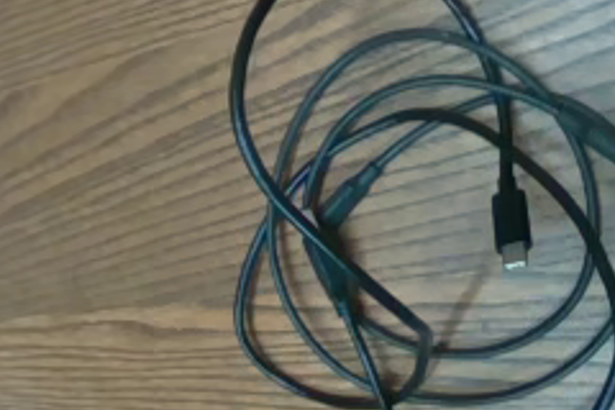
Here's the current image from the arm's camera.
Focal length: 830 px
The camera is 31.4 cm above the table.
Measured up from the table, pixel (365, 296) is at 0.0 cm.
